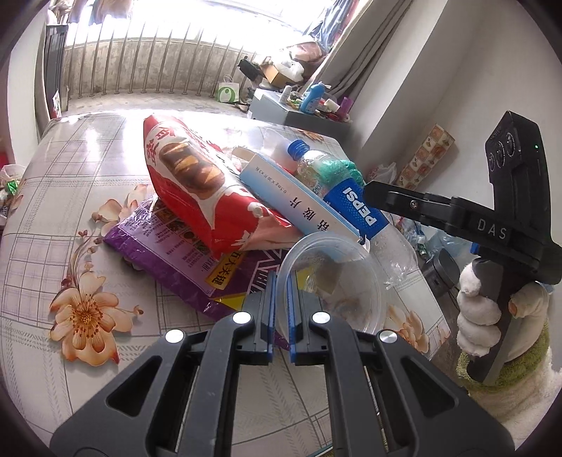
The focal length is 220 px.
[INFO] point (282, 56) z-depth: 122 centimeters
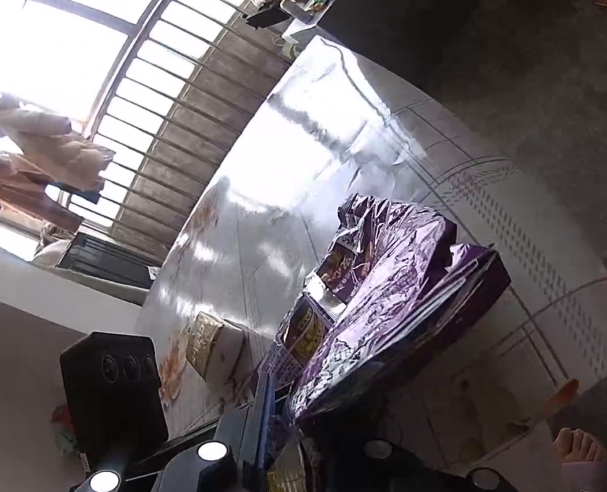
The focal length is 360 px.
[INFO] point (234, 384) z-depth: 28 centimeters
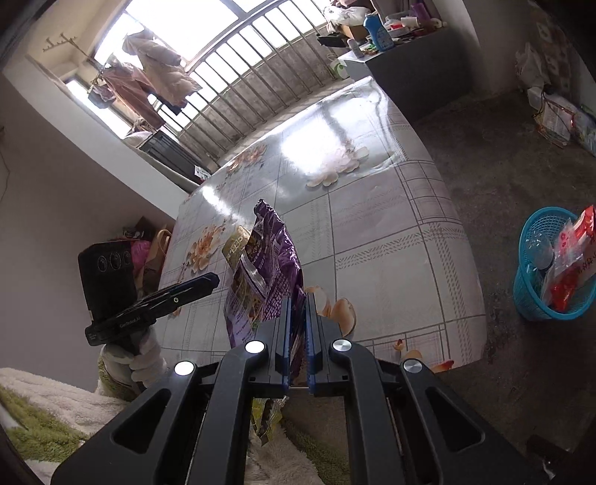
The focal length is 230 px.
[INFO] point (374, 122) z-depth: 33 centimeters
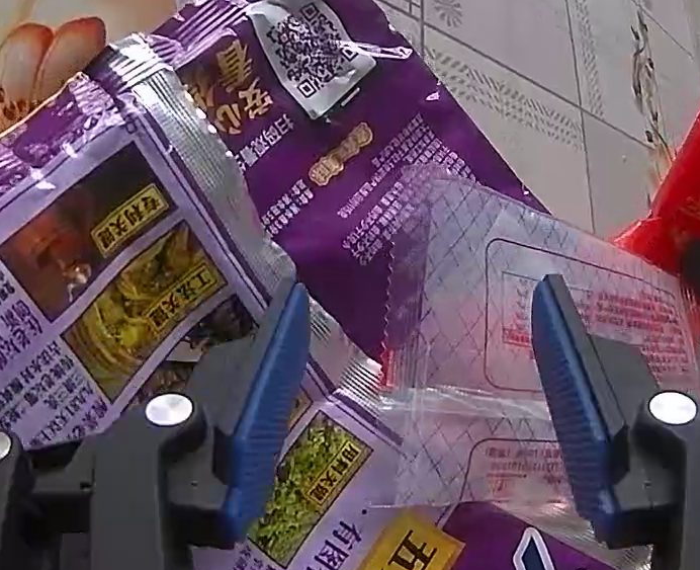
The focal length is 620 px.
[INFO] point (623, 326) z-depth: 17 centimeters
